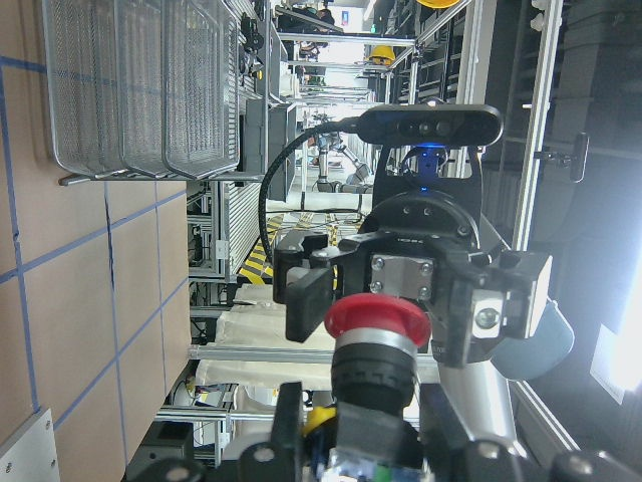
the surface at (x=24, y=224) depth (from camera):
56.3 centimeters
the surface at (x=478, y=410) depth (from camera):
44.5 centimeters
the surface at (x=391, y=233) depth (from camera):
25.7 centimeters
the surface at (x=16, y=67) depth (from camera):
53.2 centimeters
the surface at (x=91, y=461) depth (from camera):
77.3 centimeters
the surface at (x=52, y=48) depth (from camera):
58.3 centimeters
